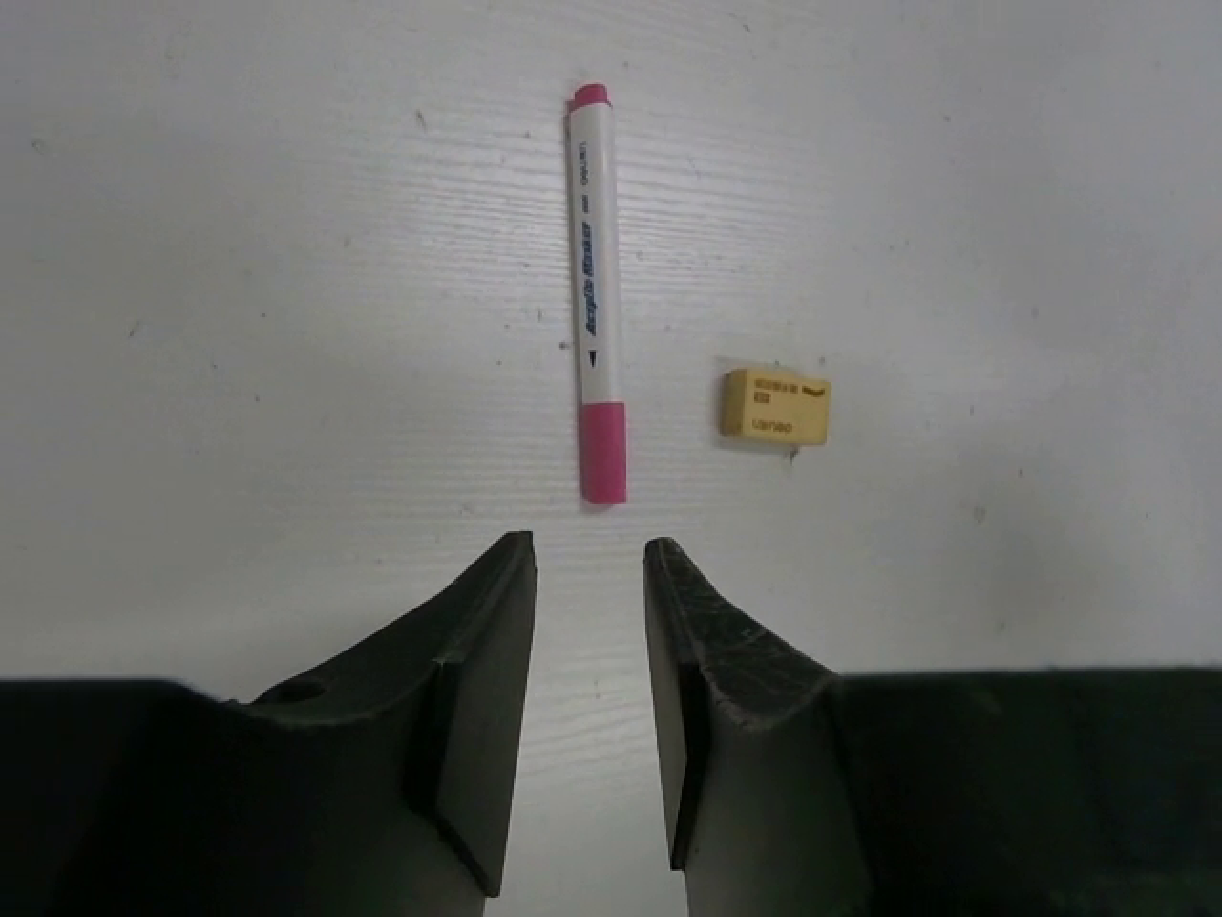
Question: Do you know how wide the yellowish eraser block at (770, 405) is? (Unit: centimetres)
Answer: Something like 2.2 cm.

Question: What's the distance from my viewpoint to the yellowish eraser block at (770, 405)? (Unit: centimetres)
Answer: Roughly 23.5 cm from the viewpoint.

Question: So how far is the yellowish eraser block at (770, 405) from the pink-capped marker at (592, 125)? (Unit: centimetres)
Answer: Estimated: 9.9 cm.

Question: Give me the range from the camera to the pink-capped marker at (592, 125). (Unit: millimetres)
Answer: 215 mm.

